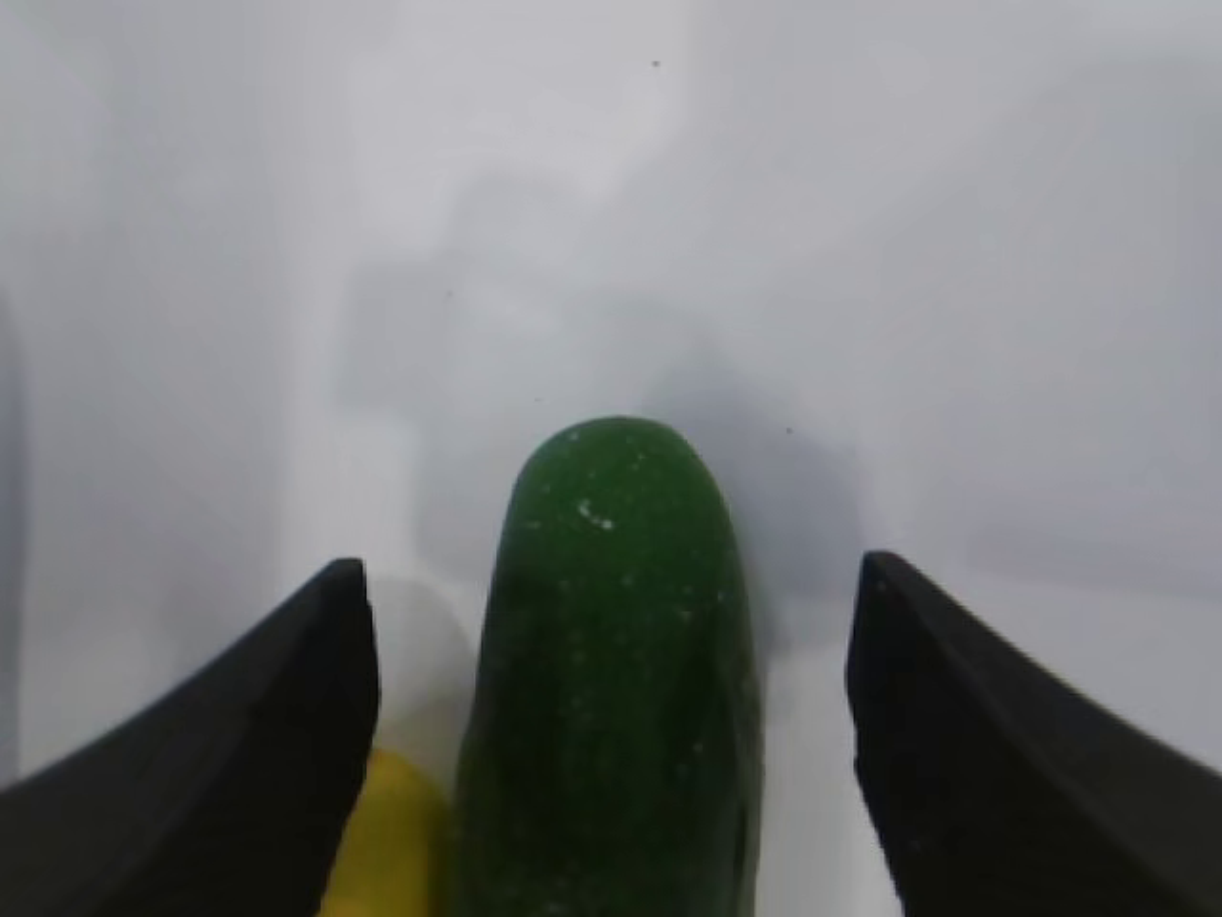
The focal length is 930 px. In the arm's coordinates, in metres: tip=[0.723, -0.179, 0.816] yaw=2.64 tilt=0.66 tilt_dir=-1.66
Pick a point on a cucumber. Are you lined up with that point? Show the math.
Cucumber: pixel (611, 669)
Spot straight below the gripper: (606, 620)
Gap right in the picture ≈ 0.002 m
Gap up in the picture ≈ -0.006 m
Picture right, in the arm's axes = (cos(yaw), sin(yaw)) = (cos(2.64), sin(2.64)) = (-0.877, 0.481)
Picture up, in the arm's axes = (-sin(yaw), cos(yaw)) = (-0.481, -0.877)
Move = gap right * picture right + gap up * picture up = 0.002 * (-0.877, 0.481) + (-0.006) * (-0.481, -0.877) = (0.001, 0.006) m
Target = tip + move = (0.723, -0.179) + (0.001, 0.006) = (0.724, -0.173) m
Length of the move = sqrt(0.001^2 + 0.006^2) = 0.006 m
Lined up (within 0.02 m)? 0.006 < 0.02, so yes
